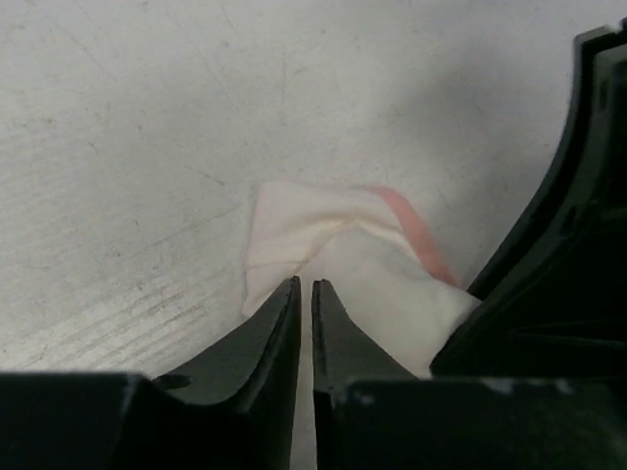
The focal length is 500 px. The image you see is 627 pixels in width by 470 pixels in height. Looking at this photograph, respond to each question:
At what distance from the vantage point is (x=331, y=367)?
0.265 feet

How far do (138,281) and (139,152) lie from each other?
0.049 meters

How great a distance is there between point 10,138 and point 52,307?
6.2 centimetres

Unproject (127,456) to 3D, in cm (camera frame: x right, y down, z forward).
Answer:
(-1.2, 1.4, 3.1)

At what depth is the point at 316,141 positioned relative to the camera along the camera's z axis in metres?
0.208

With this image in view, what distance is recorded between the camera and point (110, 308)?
6.59 inches

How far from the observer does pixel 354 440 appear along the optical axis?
0.031 m

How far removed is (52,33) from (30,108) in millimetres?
33

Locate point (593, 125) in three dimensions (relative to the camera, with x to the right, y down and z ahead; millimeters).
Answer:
(68, -27, 117)

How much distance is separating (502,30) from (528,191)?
0.300 ft

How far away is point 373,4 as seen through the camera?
237 millimetres

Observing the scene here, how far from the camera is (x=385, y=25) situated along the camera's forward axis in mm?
236

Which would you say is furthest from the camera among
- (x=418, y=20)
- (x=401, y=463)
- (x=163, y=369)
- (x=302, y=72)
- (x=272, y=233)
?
(x=418, y=20)

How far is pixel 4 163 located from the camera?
171mm

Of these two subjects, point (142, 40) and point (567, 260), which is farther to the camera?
point (142, 40)

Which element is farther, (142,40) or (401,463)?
(142,40)

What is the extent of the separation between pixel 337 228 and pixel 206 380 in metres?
0.128

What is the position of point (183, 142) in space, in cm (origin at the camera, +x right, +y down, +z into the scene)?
(-5.0, -3.6, 19.1)

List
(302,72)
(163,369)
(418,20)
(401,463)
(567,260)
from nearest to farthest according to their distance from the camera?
(401,463), (567,260), (163,369), (302,72), (418,20)

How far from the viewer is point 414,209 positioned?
0.212 meters

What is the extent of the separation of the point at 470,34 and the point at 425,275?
0.449ft

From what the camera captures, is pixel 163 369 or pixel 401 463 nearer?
pixel 401 463

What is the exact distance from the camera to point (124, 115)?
0.614 ft
